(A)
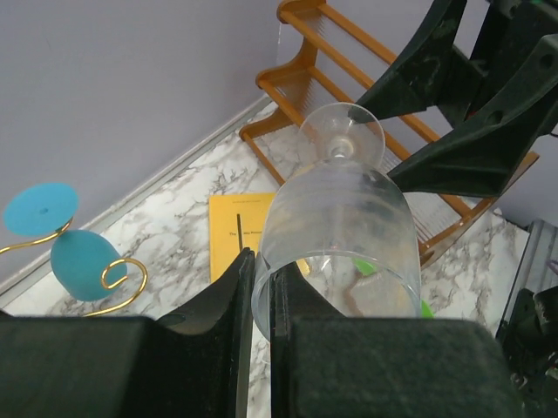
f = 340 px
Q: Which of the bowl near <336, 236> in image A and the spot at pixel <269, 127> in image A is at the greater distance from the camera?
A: the spot at pixel <269, 127> in image A
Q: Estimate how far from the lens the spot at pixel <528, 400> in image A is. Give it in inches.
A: 21.5 in
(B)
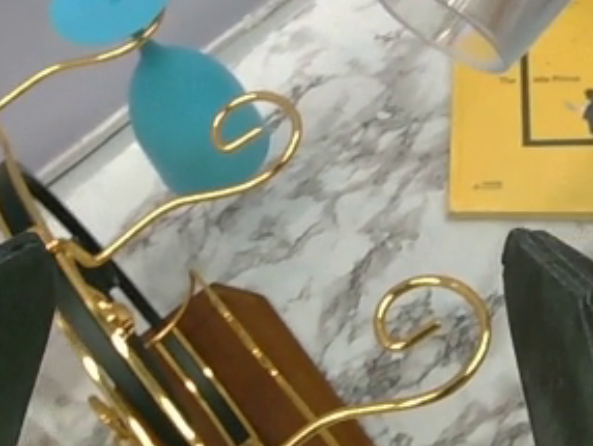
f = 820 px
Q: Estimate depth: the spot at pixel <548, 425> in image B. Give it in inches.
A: 4.9 in
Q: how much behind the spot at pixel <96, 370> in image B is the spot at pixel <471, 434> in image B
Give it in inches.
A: 9.1 in
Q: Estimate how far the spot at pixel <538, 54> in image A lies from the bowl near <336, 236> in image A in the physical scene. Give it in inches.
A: 5.7 in
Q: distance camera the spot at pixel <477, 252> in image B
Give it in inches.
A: 23.9 in
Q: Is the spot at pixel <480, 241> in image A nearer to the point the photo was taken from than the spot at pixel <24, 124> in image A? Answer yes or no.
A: no
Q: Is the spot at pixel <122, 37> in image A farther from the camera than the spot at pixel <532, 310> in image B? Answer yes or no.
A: yes
